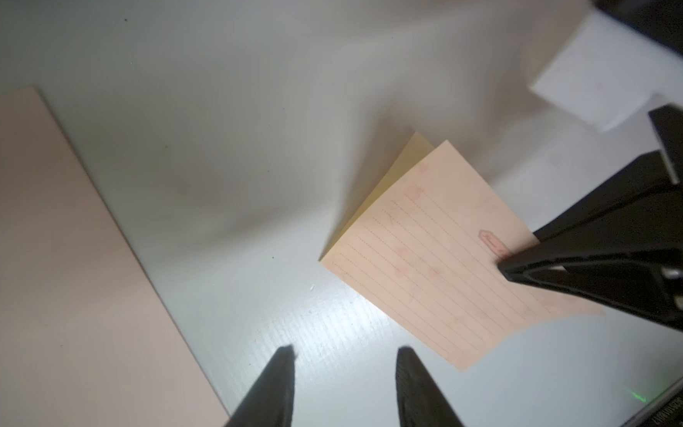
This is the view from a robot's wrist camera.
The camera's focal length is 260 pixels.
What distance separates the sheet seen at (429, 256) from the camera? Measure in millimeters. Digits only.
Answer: 168
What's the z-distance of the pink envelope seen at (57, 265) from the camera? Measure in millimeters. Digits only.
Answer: 138
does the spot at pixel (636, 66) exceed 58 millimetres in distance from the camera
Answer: Yes
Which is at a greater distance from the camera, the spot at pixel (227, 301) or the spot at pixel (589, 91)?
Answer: spot at pixel (227, 301)
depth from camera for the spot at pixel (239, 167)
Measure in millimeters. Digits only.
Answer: 153
